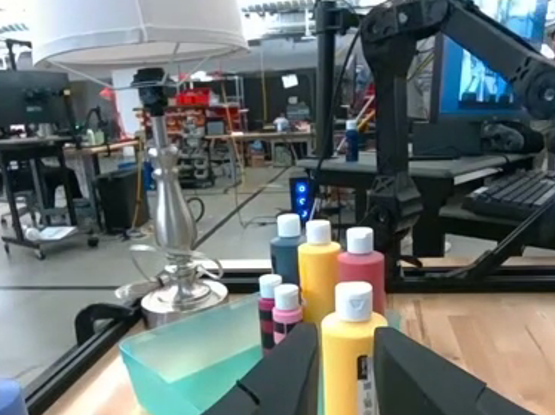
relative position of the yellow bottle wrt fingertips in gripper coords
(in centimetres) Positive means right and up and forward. (2.7, -15.3, 20.3)
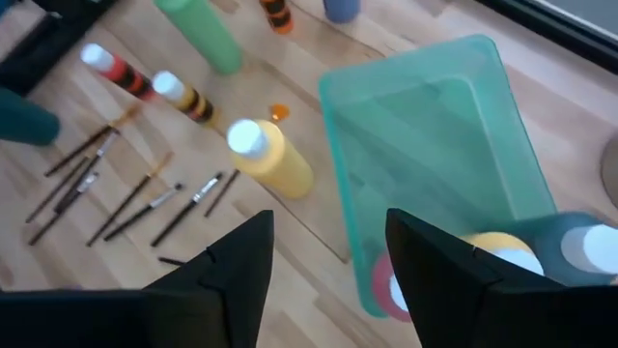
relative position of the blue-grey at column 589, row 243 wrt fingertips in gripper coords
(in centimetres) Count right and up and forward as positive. (15.1, -4.4, 5.7)
